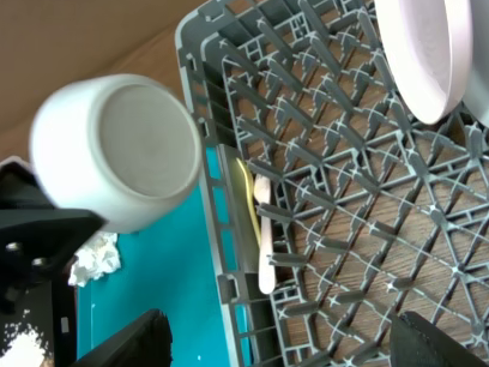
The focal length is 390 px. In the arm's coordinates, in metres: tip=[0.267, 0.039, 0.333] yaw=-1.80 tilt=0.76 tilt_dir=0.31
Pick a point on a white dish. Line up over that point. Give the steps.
White dish: at (422, 0)
Spot straight below the gripper: (424, 285)
Error right in the picture ≈ 0.022 m
Error up in the picture ≈ 0.256 m
Picture right, in the arm's axes = (cos(yaw), sin(yaw)) = (cos(-1.80), sin(-1.80)) = (-0.227, -0.974)
Picture up, in the arm's axes = (-sin(yaw), cos(yaw)) = (0.974, -0.227)
Move = error right * picture right + error up * picture up = 0.022 * (-0.227, -0.974) + 0.256 * (0.974, -0.227) = (0.244, -0.080) m
New position = tip + move = (0.267, 0.039) + (0.244, -0.080) = (0.511, -0.041) m
Distance to move = sqrt(0.244^2 + (-0.080)^2) = 0.257 m
Lined up before moving (within 0.02 m)? 0.257 >= 0.02, so no
